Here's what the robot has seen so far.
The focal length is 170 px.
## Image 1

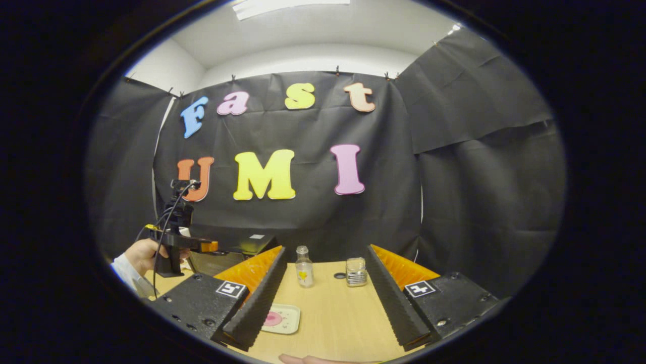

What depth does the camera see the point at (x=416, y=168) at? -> ~82.7cm
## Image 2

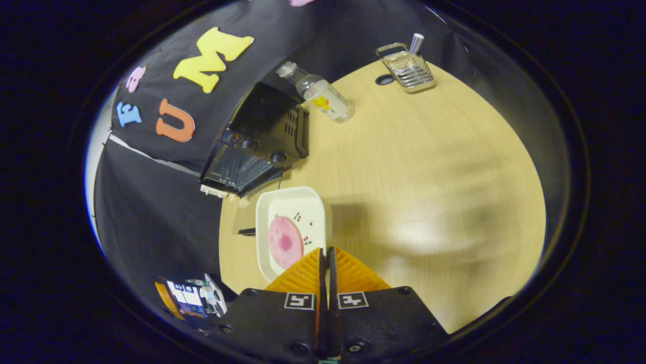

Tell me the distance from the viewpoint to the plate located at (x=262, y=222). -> ~23.0cm
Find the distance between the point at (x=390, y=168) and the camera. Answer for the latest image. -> ~23.0cm
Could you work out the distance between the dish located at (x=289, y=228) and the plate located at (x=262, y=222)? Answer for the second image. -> ~5.8cm
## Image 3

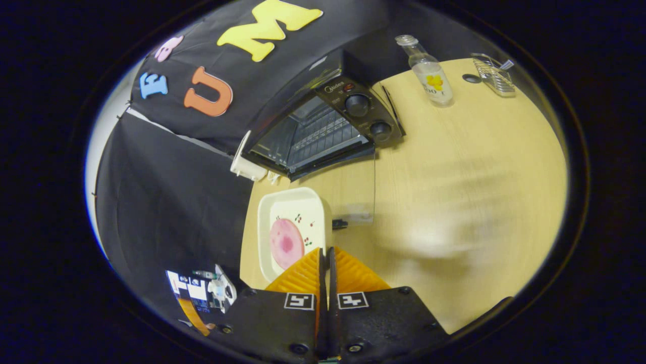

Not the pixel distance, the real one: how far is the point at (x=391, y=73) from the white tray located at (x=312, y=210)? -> ~55.6cm
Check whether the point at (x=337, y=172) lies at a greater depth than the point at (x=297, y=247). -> Yes
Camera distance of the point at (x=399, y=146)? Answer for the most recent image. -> ~29.2cm
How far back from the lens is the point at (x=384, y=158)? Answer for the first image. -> ~85.6cm
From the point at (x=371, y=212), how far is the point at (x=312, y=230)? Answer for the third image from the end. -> ~32.8cm
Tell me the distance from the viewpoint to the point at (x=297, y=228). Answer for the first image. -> ~80.3cm
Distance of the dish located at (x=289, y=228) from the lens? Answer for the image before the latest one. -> ~20.0cm
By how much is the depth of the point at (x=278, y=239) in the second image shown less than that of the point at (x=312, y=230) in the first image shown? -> 59.3cm
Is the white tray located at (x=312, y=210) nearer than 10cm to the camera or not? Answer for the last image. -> No
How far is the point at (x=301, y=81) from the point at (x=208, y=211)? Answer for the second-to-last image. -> ~123.8cm
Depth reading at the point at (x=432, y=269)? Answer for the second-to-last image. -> ~14.0cm
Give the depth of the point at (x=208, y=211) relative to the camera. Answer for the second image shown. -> ~100.9cm
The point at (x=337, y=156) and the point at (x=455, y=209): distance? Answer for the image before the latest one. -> ~23.6cm
